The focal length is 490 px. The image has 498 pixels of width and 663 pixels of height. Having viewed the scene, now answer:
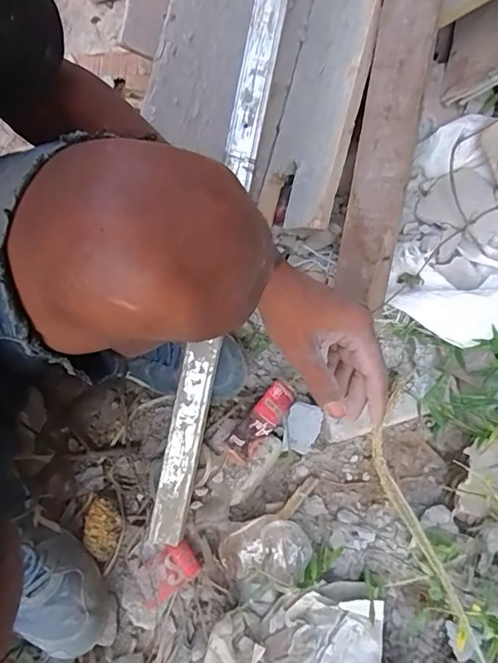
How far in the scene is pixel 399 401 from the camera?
55.5 cm

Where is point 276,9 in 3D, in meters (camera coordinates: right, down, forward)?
(0.028, -0.334, 0.508)

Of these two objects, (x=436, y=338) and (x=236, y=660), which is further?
(x=436, y=338)

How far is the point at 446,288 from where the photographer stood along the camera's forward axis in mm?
557

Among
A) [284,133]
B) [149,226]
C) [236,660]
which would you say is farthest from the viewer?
[284,133]

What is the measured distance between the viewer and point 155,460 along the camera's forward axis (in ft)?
1.989

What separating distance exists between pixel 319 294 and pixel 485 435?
29.7 cm

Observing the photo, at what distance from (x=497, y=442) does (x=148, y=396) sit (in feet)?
1.337

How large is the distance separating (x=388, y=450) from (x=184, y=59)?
21.36 inches

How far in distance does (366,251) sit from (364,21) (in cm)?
25.9

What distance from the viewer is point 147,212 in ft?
0.669

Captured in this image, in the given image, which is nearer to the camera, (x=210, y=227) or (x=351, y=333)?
(x=210, y=227)

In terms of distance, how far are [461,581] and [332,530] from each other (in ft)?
0.469

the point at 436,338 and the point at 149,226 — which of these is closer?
the point at 149,226

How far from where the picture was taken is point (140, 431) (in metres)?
0.616

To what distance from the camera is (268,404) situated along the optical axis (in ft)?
1.891

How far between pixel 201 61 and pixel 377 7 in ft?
0.683

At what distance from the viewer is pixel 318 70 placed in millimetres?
593

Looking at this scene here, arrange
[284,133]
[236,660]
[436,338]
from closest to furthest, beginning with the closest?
[236,660] → [436,338] → [284,133]

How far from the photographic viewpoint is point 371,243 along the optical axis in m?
0.536

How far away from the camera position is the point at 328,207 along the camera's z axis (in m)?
0.544

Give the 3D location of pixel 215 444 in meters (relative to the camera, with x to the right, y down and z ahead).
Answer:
(-0.040, 0.133, 0.585)

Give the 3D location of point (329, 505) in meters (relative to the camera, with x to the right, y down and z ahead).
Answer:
(0.097, 0.211, 0.604)
